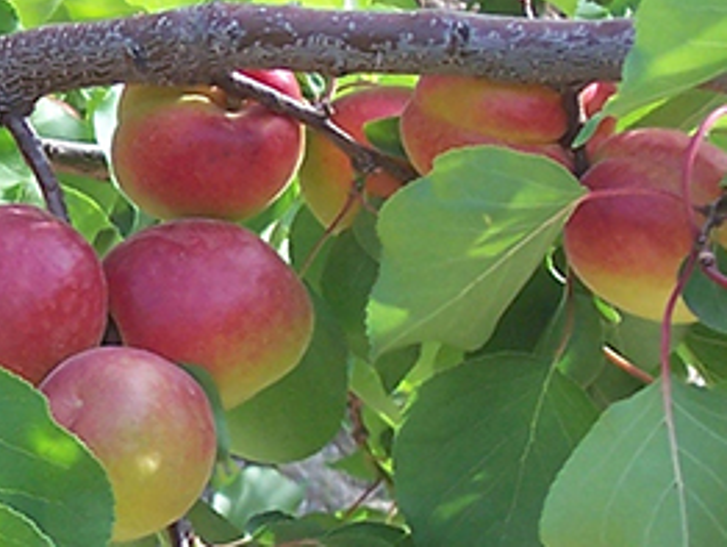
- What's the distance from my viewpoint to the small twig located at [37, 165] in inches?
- about 23.3 inches
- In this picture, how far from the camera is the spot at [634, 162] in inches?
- about 23.1 inches
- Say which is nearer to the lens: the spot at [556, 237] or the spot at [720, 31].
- the spot at [720, 31]
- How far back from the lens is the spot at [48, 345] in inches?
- about 21.4 inches
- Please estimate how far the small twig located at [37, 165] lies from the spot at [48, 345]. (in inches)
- about 2.4 inches
